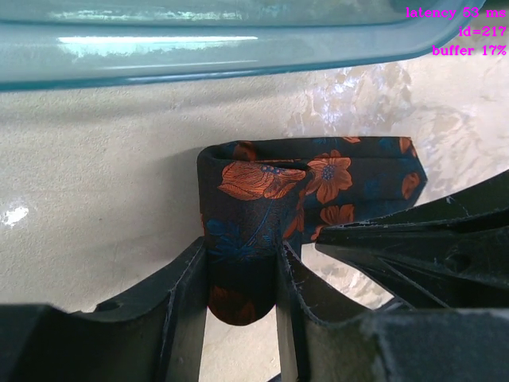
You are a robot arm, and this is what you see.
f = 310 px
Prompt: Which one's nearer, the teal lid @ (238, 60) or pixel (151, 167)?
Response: teal lid @ (238, 60)

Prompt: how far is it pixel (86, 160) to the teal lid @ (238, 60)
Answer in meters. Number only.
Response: 0.093

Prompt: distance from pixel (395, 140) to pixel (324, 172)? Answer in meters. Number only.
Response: 0.078

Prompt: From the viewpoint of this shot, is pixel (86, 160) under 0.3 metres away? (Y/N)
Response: Y.

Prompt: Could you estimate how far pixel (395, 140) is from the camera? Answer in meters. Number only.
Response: 0.236

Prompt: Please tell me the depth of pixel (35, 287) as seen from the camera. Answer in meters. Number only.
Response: 0.139

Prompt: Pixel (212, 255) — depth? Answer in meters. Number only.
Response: 0.123

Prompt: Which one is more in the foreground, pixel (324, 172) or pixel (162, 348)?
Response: pixel (162, 348)

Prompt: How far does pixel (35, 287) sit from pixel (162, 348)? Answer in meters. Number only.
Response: 0.106

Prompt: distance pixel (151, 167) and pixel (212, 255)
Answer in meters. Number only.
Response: 0.059

